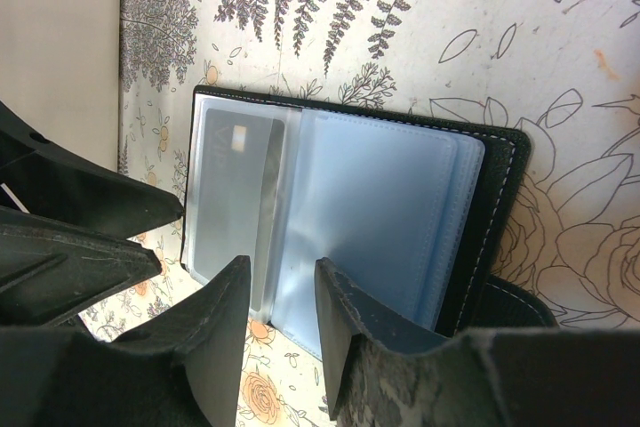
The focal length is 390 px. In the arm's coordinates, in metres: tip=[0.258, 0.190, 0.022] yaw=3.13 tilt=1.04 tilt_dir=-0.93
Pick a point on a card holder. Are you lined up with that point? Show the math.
Card holder: at (342, 182)
Spot straight below the gripper: (305, 259)
Gap right in the picture ~ 0.020 m
Gap up in the picture ~ 0.031 m
Picture right, in the arm's axes = (cos(yaw), sin(yaw)) = (cos(3.13), sin(3.13)) = (-1.000, 0.012)
Picture up, in the arm's axes = (-sin(yaw), cos(yaw)) = (-0.012, -1.000)
Move = gap right * picture right + gap up * picture up = 0.020 * (-1.000, 0.012) + 0.031 * (-0.012, -1.000) = (-0.020, -0.031) m
Goal = tip + move = (0.258, 0.190) + (-0.020, -0.031) = (0.238, 0.159) m
Length of the move = sqrt((-0.020)**2 + (-0.031)**2) = 0.037 m
Lined up (within 0.02 m)? 0.037 >= 0.02, so no
